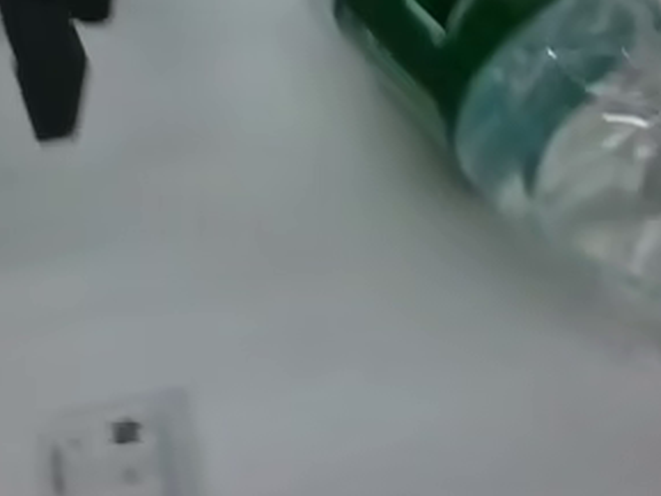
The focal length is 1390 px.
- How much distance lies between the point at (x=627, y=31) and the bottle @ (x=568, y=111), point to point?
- 22 millimetres
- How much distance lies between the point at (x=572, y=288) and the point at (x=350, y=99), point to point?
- 82 millimetres
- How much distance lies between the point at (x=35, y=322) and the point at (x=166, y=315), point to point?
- 31 millimetres
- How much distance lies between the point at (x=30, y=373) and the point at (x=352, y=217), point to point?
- 87 millimetres
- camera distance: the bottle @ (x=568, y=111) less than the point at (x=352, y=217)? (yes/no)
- yes
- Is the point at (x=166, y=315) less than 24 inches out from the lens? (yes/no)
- yes
